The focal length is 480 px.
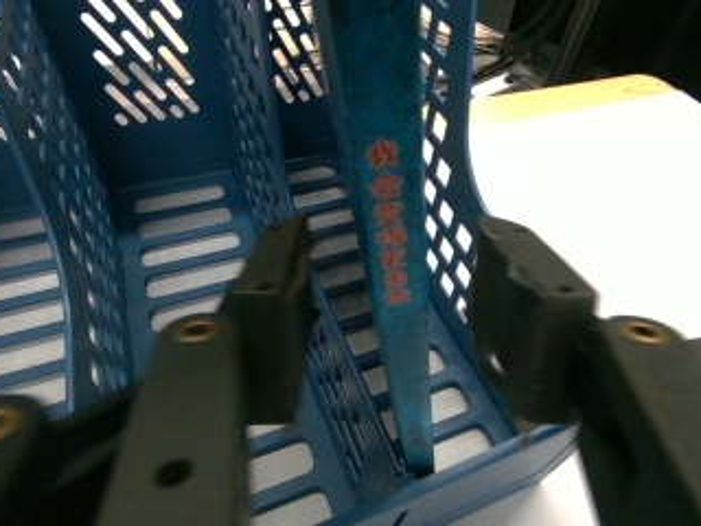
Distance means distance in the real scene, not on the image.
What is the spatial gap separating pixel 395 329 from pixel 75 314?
0.132 m

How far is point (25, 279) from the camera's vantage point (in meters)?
0.275

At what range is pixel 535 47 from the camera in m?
1.779

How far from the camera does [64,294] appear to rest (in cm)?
16.0

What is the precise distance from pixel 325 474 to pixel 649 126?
0.432 metres

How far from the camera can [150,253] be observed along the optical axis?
29.5 cm

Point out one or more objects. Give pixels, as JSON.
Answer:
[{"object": "thin blue cartoon-covered book", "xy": [388, 220]}]

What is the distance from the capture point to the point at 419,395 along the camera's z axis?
0.096 metres

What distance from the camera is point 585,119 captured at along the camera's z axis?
0.435 meters

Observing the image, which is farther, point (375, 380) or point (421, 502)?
point (375, 380)

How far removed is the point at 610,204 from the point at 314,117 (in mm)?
231

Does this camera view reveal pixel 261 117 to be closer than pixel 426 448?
No

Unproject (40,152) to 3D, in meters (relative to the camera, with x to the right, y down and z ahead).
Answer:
(-0.112, -0.040, 0.174)

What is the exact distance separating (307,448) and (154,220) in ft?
0.592

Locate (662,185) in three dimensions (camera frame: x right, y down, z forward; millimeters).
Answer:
(254, -63, 377)

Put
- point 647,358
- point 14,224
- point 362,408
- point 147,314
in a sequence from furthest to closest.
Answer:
1. point 14,224
2. point 147,314
3. point 362,408
4. point 647,358

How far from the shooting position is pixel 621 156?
1.310 feet

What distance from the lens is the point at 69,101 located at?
0.248m
